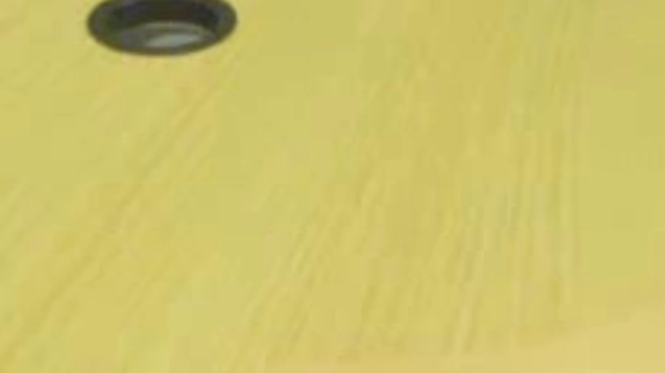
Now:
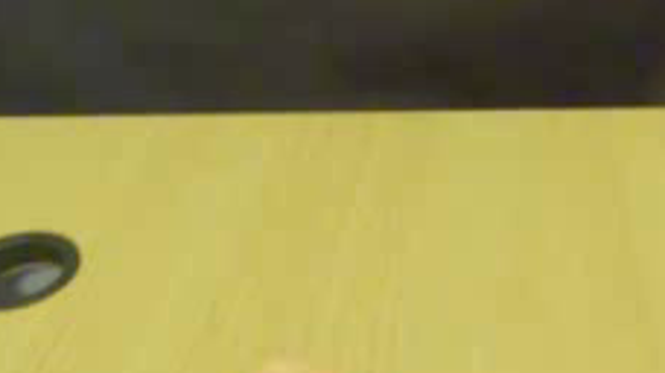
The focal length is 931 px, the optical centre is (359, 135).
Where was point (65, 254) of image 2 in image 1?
[217, 15]
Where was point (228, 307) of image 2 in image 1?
[398, 92]
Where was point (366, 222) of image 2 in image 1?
[539, 44]
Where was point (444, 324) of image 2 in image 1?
[621, 148]
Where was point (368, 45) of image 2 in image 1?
out of view
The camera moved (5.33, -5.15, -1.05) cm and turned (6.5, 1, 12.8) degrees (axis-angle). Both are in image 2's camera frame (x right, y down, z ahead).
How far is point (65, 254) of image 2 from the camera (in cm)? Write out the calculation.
Match in image 1: (217, 15)
Lens distortion: too large to triangulate
Depth by eye: about 35.5 cm
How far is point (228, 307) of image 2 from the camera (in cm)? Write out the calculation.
Match in image 1: (398, 92)
Lens distortion: too large to triangulate
Depth by eye: about 31.9 cm
